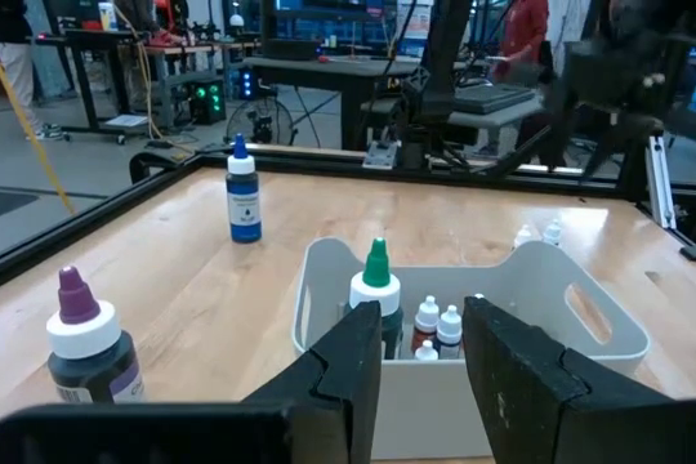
To tow the purple-topped bottle at [90, 362] farther from the green-tipped bottle at [374, 284], which way should the robot drag it, right or left?

Left

If the picture were rotated 90 degrees clockwise, would the green-tipped bottle at [374, 284] appear below or above the blue-topped bottle at [242, 179]?

Below

Were the two exactly the same model, which would appear tinier in this gripper's view, the green-tipped bottle at [374, 284] or the blue-topped bottle at [242, 179]?

The blue-topped bottle

